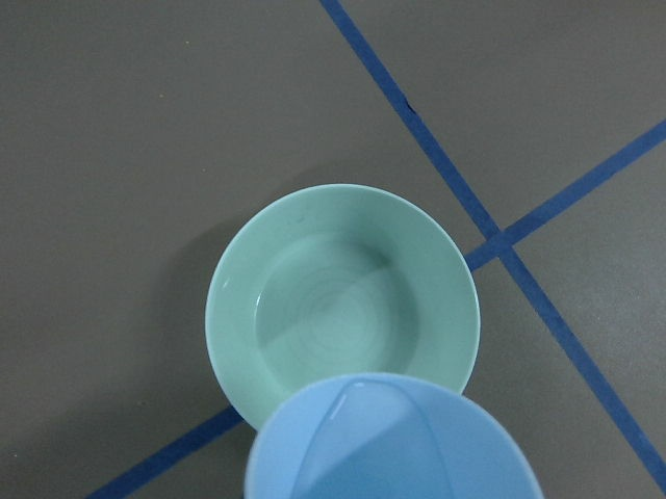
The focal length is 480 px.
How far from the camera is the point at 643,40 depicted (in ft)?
0.997

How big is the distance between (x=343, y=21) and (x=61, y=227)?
20.2cm

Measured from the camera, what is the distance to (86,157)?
265 millimetres

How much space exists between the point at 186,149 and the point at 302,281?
100mm

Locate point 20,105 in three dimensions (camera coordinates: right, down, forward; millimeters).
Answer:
(-176, -80, 269)

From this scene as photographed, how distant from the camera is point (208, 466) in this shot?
0.236 meters

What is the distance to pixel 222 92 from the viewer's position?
0.914ft

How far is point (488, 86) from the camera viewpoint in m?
0.290

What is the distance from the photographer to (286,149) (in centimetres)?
27.3

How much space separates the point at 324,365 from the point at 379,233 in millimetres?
73

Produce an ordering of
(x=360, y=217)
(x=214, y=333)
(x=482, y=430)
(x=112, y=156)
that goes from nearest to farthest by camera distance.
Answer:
1. (x=482, y=430)
2. (x=214, y=333)
3. (x=360, y=217)
4. (x=112, y=156)

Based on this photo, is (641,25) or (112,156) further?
(641,25)

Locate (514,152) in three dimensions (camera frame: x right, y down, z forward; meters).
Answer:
(0.107, -0.056, 0.282)

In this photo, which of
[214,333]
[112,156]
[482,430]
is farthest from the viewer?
[112,156]

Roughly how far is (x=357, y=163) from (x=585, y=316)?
0.152m

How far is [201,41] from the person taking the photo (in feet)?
0.934

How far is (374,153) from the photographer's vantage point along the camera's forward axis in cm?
27.6

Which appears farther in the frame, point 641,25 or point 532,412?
point 641,25

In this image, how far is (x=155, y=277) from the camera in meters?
0.254

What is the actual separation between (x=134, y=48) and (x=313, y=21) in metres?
0.107

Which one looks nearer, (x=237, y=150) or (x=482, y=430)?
(x=482, y=430)

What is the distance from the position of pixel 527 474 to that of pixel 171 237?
19.9 centimetres

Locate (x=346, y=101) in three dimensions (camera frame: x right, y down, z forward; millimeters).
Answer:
(8, -86, 282)
